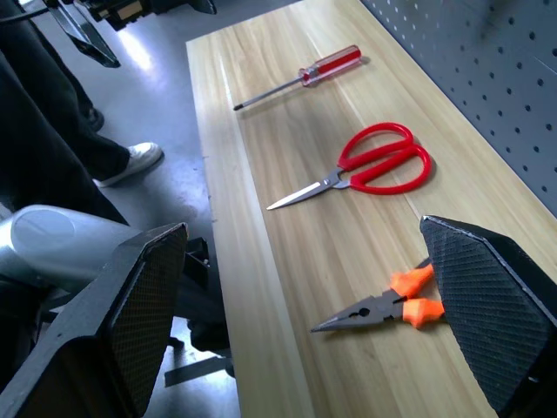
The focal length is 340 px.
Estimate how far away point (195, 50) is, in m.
0.586
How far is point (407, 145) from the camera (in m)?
0.352
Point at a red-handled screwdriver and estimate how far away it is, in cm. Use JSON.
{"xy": [349, 57], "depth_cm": 45.0}
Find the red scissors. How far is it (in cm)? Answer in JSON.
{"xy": [399, 151], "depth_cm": 35.6}
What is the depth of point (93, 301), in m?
0.064
